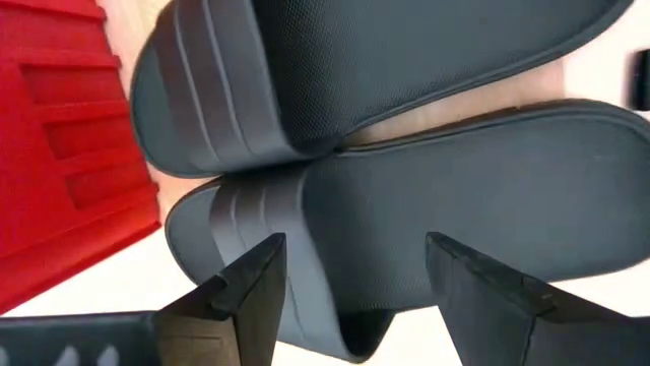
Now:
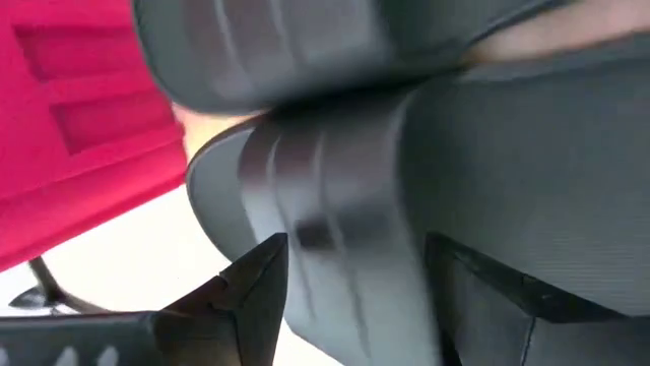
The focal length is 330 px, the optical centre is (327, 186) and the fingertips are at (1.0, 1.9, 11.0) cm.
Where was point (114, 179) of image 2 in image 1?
[106, 228]
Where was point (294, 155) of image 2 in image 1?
[246, 203]
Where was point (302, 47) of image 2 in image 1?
[248, 142]
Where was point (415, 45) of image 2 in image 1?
[308, 142]
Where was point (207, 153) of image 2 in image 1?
[184, 203]
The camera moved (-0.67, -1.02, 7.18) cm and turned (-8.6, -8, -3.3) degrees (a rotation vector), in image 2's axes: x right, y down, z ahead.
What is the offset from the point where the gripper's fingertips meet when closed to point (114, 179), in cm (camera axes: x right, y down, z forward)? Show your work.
Match in image 1: (106, 228)
Lens distortion: small
Corrected for the turn = (106, 228) rotated by (8.6, 8, 3.3) degrees = (168, 166)
Shift in x = 168 - 114 = 54 px
Pixels from centre = 168 - 327 = -159 px
Depth = (focal length × move right - pixels from centre × move ahead) / shift = (330 × (-0.67) - (-159) × 7.18) / 54 = (-221.1 - (-1141.62)) / 54 = 920.52 / 54 = 17.0 cm
Right of the camera = (x - centre x) × depth / focal length = (114 - 327) × 17.0 / 330 = -11.0 cm
Down from the camera = (y - centre y) × depth / focal length = (179 - 186) × 17.0 / 330 = -0.4 cm
Offset = (right, down, depth) - fingertips = (-11.0, -0.4, 17.0) - (1.0, 1.9, 11.0) = (-12.0, -2.3, 6.0) cm
Between the fingers? no
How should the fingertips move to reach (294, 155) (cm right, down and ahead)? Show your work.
Match in image 1: (246, 203)
Lens distortion: small
Corrected for the turn = (246, 203) rotated by (8.6, 8, 3.3) degrees = (294, 150)
Shift in y = 150 - 155 = -5 px, too small to triangulate
Depth by eye ≈ 10.9 cm
Right of the camera = (x - centre x) × depth / focal length = (294 - 327) × 10.9 / 330 = -1.1 cm
Down from the camera = (y - centre y) × depth / focal length = (155 - 186) × 10.9 / 330 = -1.0 cm
Offset = (right, down, depth) - fingertips = (-1.1, -1.0, 10.9) - (1.0, 1.9, 11.0) = (-2.1, -2.9, -0.1) cm
Between the fingers? no
